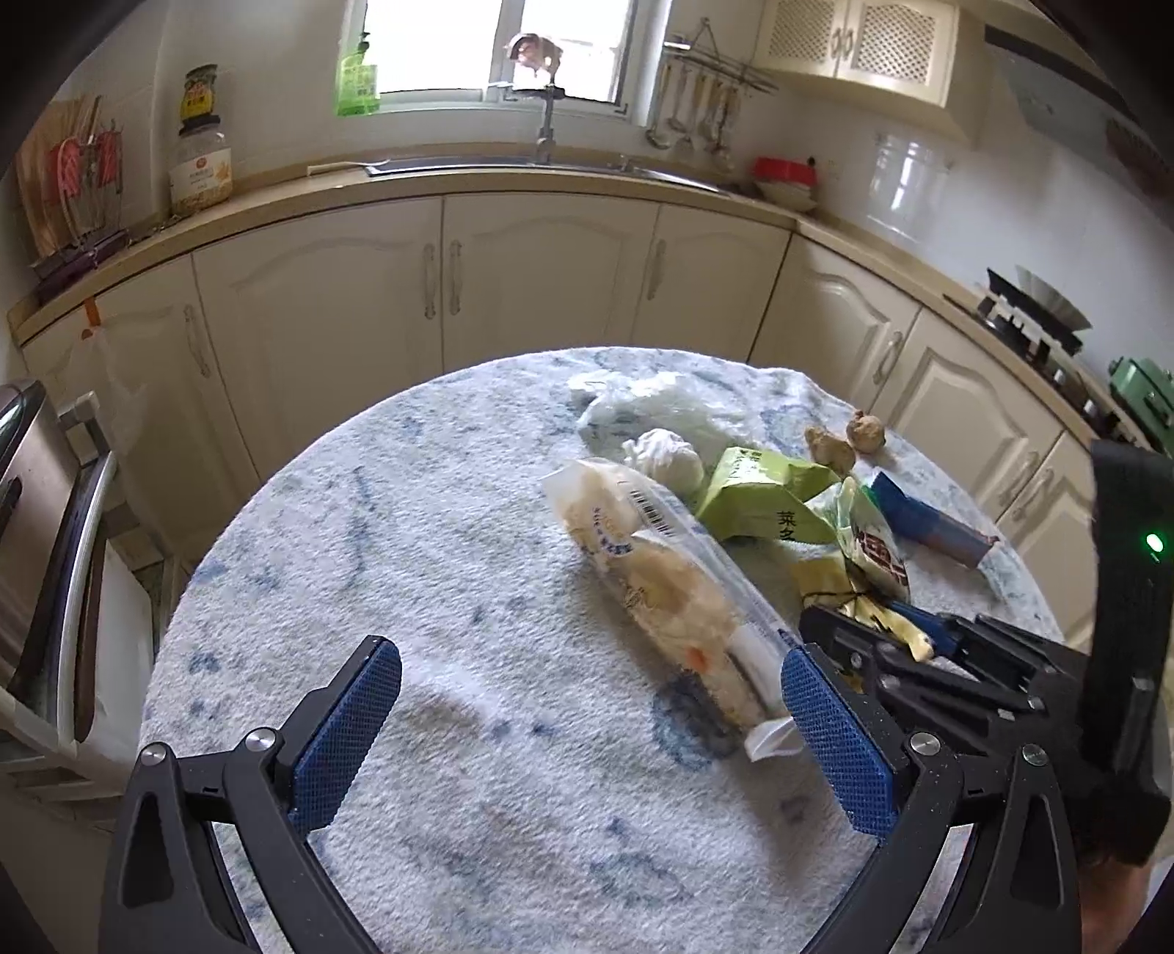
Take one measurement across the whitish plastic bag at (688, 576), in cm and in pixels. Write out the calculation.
Physical span ≈ 4.7 cm
Edge pixels: (636, 621), (721, 548)
Apparent span = √((721 − 636)² + (621 − 548)²) = 112 px
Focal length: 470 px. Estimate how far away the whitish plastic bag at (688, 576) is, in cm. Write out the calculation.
Distance = focal length × physical span / apparent span = 470 × 4.7 / 112 = 19.7 cm
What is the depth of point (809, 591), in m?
0.214
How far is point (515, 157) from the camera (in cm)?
100.0
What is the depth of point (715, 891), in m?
0.133
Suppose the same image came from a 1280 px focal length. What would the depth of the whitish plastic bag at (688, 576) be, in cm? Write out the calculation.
Distance = focal length × physical span / apparent span = 1280 × 4.7 / 112 = 53.7 cm
